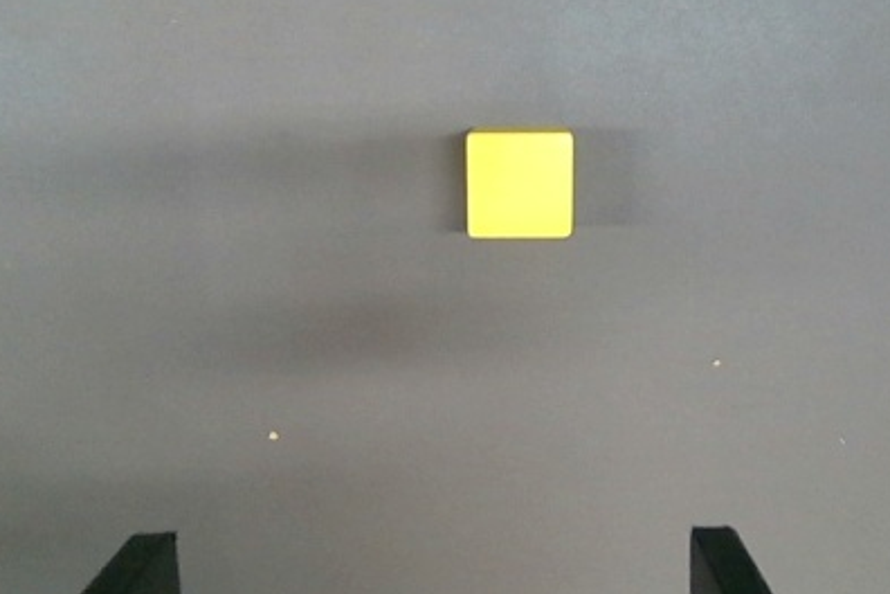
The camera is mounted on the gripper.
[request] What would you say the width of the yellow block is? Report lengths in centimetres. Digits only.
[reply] 4.8
